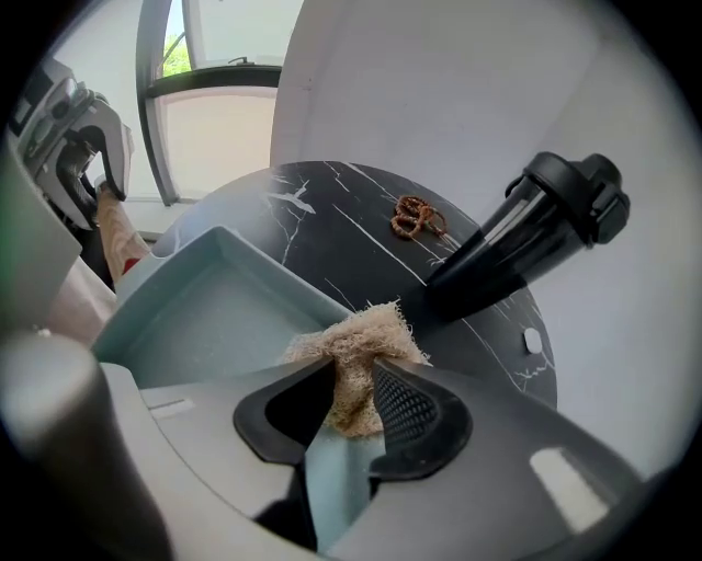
From where this photo was taken, how far away is the spot at (309, 323) in cm? Use a full sentence.
The photo places the spot at (309, 323) at a depth of 12.9 cm.

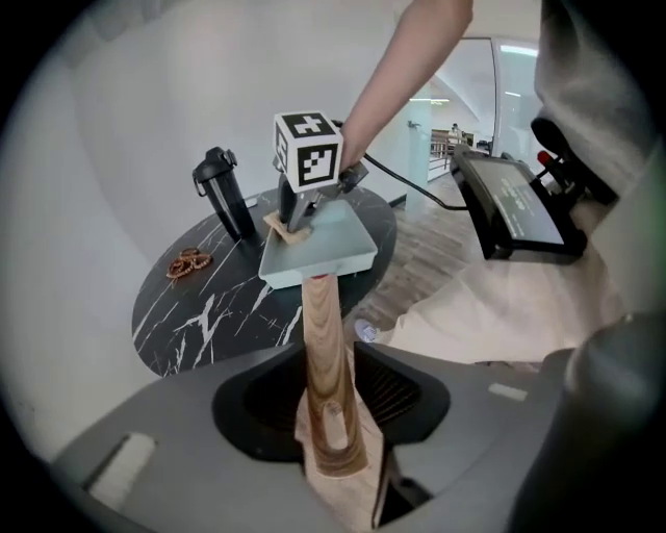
From where this photo was taken, how far away is the spot at (225, 299) in cm? Use a full sentence.
The photo places the spot at (225, 299) at a depth of 22.4 cm.

